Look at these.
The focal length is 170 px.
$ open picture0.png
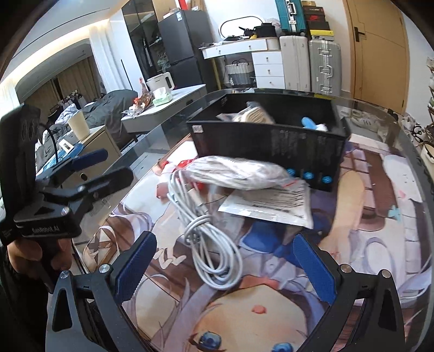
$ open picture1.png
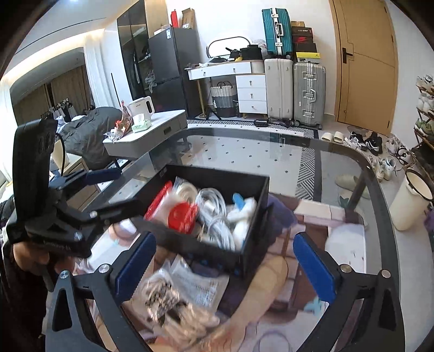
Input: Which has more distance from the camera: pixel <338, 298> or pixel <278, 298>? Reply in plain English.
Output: Pixel <278, 298> is further away.
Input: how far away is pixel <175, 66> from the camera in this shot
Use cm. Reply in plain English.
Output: I'd say 170.1 cm.
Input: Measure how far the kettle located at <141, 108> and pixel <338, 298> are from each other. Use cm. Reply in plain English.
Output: About 143.4 cm apart.
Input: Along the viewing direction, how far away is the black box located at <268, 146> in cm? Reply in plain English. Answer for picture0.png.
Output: The camera is 16.4 cm from the black box located at <268, 146>.
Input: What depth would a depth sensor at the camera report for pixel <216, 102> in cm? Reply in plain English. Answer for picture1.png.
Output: About 199.2 cm from the camera.
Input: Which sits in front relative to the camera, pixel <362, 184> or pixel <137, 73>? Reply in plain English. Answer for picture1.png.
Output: It's pixel <362, 184>.
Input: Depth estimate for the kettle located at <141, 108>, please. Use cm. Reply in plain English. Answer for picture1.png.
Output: 109.0 cm or so.
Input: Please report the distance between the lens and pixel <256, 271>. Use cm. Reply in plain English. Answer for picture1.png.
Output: 19.4 cm.
